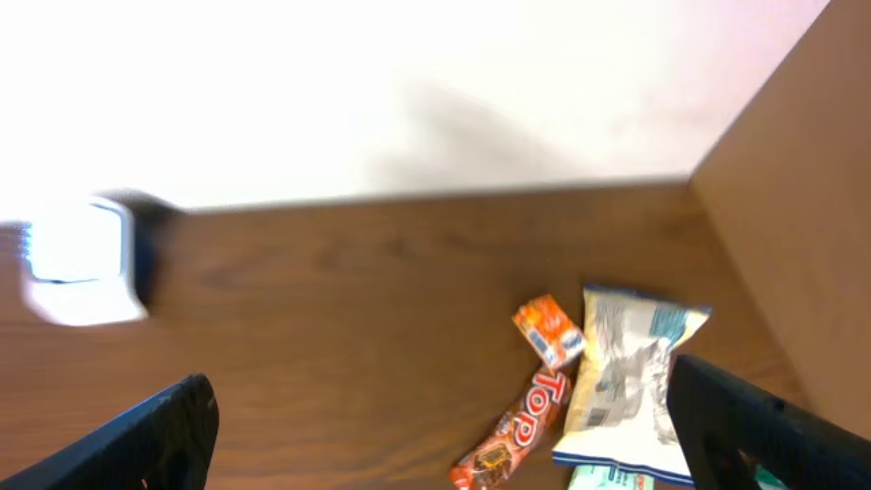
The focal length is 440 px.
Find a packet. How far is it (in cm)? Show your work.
Position in the image: (485, 468)
Opposite edges: (500, 422), (532, 449)
Size in the image = √((532 − 500)² + (449 − 422)²) = 42 px
True size ≈ 4.0 cm
Distance from the camera = focal length × true size / size in the image = 440 × 4.0 / 42 = 41.9 cm
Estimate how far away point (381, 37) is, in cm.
38.9
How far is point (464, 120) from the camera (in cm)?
48.4
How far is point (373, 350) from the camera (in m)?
0.502
